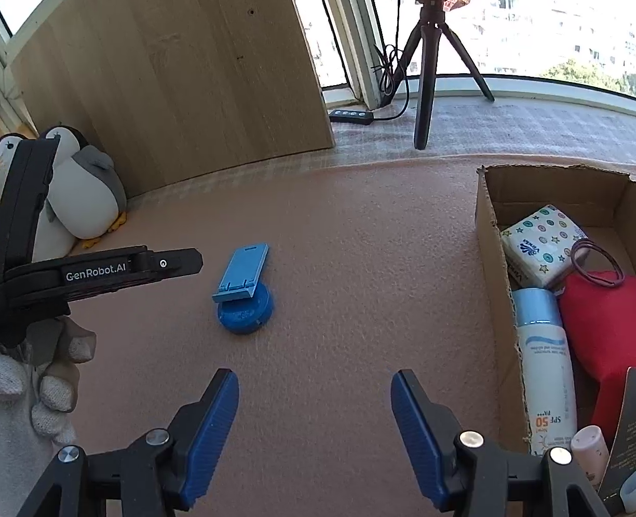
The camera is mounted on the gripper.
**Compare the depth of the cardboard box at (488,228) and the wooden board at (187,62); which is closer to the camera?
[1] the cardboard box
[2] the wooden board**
[1] the cardboard box

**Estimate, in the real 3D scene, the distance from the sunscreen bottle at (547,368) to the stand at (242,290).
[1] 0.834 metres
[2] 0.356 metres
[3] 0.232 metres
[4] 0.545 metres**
[3] 0.232 metres

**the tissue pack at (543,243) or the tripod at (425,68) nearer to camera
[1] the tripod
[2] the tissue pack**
[2] the tissue pack

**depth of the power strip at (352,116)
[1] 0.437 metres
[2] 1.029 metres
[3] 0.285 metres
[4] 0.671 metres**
[1] 0.437 metres

